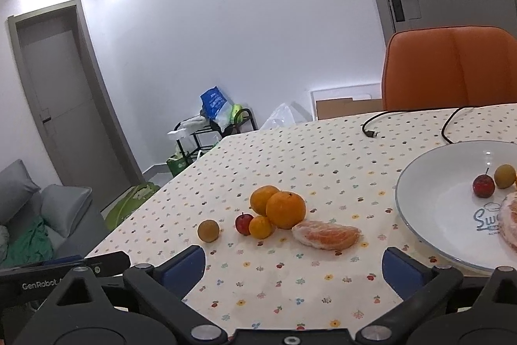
> For a two-finger grasp, how wide is the peeled segment at x=326, y=234? Give it in m.
about 0.027 m
> distance from camera to the chair at x=466, y=69? Give it in m.
about 0.609 m
> Which one is closer up, the round fruit at x=208, y=230 or the plate at x=419, y=203?
the plate
> Which one is more in the foreground, the cherry-like fruit at x=243, y=222 or the peeled segment at x=326, y=234?
the peeled segment
> What's your best estimate of how long the peeled segment at x=326, y=234 is? Give it in m.
about 0.067 m
